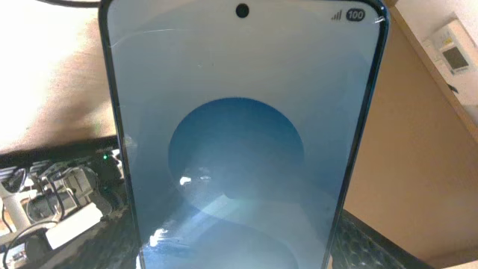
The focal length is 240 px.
gripper translation to the phone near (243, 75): Right: 0 centimeters, up: 6 centimeters, back: 0 centimeters.
